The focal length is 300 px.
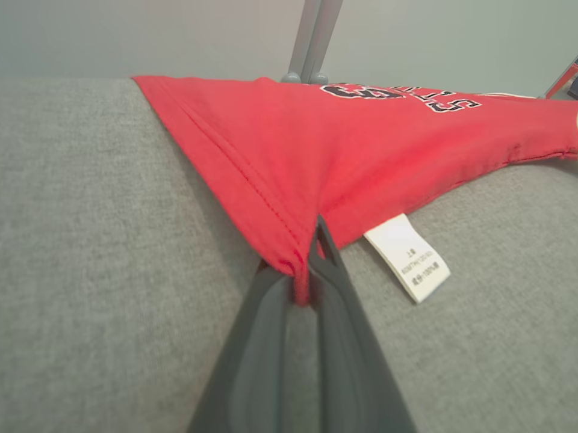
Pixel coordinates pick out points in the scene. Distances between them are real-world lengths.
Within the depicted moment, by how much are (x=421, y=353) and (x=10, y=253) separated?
129 millimetres

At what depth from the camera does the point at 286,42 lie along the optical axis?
47.9 centimetres

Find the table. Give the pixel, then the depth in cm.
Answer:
(26, 241), 8.7 cm

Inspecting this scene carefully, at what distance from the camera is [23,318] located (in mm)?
74

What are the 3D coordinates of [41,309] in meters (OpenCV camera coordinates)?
(-0.065, 0.025, 0.076)

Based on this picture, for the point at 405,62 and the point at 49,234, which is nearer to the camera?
the point at 49,234

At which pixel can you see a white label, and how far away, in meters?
(407, 258), 0.113 meters

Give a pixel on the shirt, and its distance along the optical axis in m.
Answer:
(365, 139), 0.152 m

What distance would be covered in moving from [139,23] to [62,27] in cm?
9.1

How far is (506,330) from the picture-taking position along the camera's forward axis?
0.354ft

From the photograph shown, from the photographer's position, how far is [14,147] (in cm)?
11.0

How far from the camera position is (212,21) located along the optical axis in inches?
16.14

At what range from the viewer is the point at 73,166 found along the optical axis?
0.362 ft

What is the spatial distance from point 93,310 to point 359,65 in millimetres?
629

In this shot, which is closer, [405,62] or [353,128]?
[353,128]

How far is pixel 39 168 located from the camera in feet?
0.348

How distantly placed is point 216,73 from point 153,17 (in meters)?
0.118

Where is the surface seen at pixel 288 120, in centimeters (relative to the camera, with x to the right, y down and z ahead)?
(0.0, -4.9, 14.7)

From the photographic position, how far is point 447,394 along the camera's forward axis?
0.288ft

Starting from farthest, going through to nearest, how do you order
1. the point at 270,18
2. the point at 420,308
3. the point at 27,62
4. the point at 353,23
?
the point at 353,23 > the point at 270,18 > the point at 27,62 > the point at 420,308
